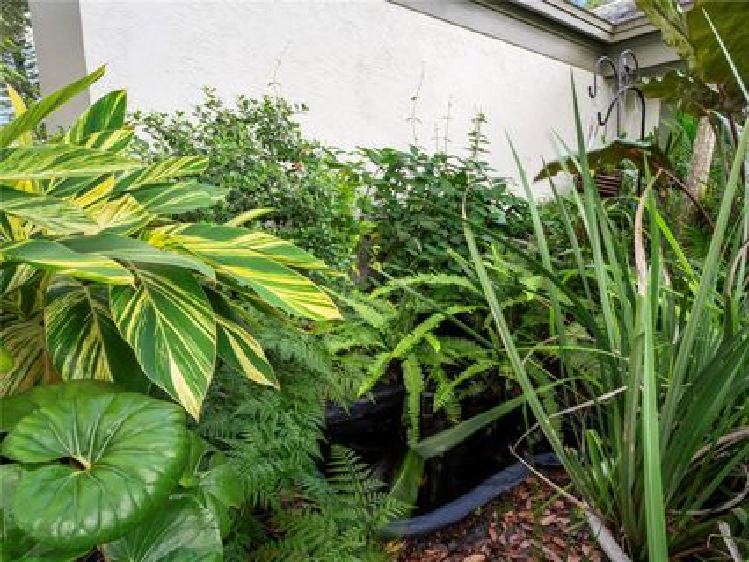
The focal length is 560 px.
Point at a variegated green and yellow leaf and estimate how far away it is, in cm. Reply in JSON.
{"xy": [236, 241], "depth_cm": 114.3}
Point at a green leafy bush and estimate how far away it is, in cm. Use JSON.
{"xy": [264, 169], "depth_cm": 192.0}
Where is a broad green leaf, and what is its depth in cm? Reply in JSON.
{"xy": [254, 264], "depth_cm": 108.7}
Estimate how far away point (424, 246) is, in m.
2.357
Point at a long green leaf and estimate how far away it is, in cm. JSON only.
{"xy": [87, 338], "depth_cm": 101.7}
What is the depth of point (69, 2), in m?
2.100
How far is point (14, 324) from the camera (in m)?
1.100
